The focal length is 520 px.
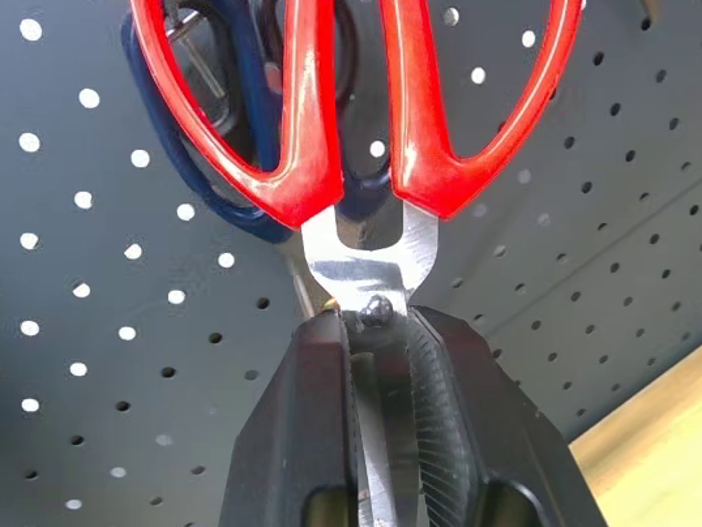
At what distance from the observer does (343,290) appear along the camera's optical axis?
98mm

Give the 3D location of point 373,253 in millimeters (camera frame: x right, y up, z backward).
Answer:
(4, 2, -97)

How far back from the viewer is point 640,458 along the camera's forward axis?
257mm

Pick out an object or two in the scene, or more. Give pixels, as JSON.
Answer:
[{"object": "blue-handled scissors", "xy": [210, 106]}]

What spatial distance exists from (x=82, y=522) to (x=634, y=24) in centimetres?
31.1

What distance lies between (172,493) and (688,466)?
0.241 m

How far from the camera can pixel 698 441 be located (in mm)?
250

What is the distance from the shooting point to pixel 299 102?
9.0cm

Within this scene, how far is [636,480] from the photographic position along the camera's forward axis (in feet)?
0.820

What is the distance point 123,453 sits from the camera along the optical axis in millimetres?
211

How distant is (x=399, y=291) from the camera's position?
0.098 meters

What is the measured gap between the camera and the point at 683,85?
22.5 centimetres

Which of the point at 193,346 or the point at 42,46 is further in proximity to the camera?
the point at 193,346

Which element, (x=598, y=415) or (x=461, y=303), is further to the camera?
(x=598, y=415)

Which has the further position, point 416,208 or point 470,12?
point 470,12

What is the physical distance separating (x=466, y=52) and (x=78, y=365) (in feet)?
0.609

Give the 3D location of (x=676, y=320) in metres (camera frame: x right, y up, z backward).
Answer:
(0.175, -0.031, -0.280)

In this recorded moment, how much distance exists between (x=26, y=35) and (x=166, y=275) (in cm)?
8.6
